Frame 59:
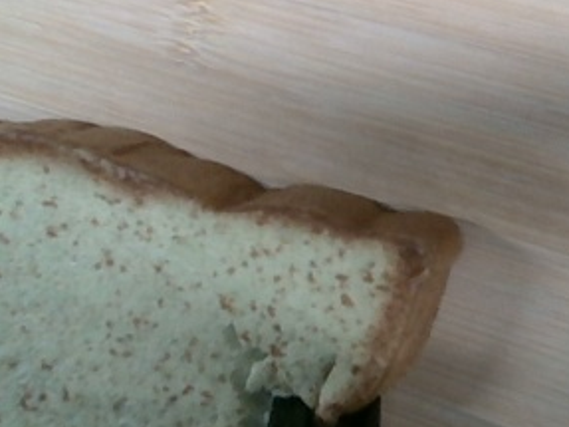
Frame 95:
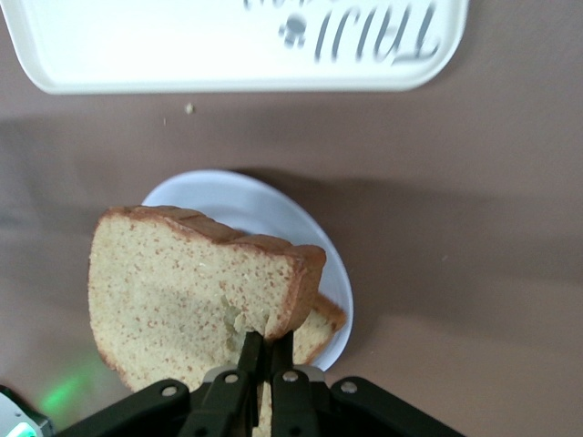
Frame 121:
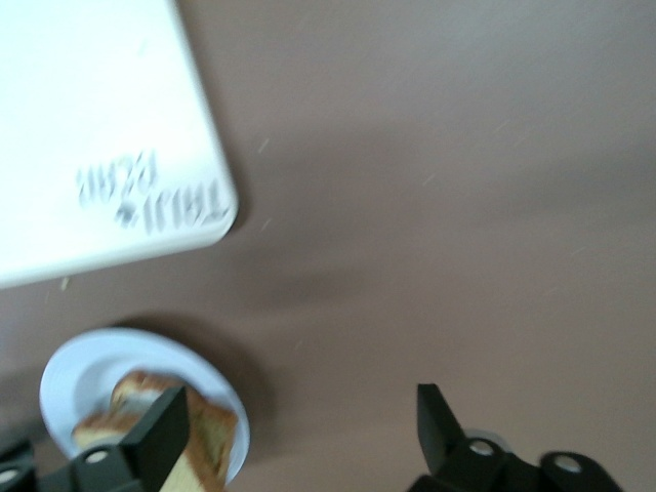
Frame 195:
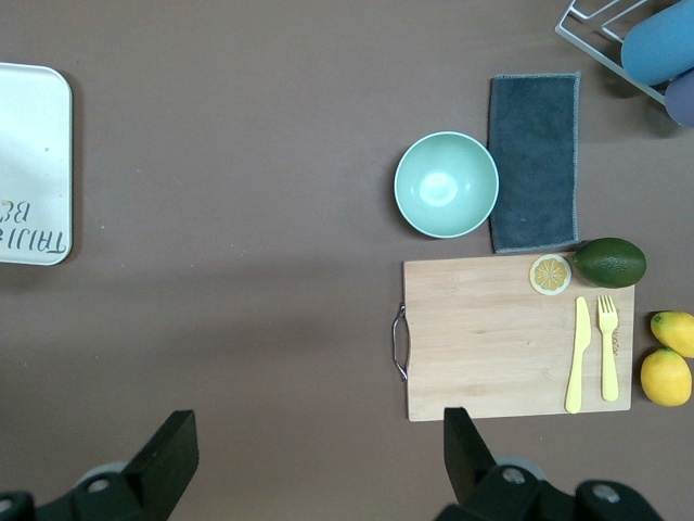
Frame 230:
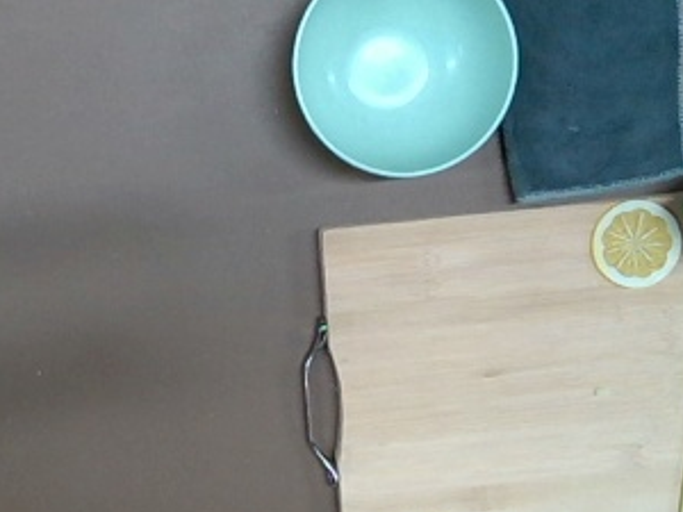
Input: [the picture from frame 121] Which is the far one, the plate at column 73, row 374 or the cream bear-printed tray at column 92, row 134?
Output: the plate
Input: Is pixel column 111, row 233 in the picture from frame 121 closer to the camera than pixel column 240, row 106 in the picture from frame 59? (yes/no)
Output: no
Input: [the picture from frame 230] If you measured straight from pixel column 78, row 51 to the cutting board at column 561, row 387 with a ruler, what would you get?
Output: 0.387 meters
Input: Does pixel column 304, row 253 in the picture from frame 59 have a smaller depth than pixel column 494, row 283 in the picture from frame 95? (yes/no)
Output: yes
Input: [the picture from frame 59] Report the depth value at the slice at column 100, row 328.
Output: 0.166 meters
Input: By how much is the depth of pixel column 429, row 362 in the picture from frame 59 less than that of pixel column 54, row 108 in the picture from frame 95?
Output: 0.187 meters
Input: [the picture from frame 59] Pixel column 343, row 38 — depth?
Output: 0.151 meters
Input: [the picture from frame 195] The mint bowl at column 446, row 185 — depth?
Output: 0.571 meters
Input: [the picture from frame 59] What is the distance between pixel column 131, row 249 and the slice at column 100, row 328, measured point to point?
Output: 0.019 meters
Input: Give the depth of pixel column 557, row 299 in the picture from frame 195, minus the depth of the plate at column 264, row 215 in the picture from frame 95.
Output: 0.317 meters
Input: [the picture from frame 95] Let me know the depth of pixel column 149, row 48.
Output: 0.281 meters
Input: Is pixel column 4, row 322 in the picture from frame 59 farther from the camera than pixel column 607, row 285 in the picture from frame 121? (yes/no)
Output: no
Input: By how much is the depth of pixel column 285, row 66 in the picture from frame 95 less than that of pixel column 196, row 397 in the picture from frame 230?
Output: 0.338 meters
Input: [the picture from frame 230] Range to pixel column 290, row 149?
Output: 0.573 meters
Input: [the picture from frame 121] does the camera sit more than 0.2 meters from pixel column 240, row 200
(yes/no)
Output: yes
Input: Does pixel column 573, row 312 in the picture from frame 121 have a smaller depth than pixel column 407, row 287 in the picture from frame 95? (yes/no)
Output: no
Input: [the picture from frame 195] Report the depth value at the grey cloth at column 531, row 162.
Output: 0.577 meters
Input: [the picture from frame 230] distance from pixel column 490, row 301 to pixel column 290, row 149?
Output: 0.165 meters
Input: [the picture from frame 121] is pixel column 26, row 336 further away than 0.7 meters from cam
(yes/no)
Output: no
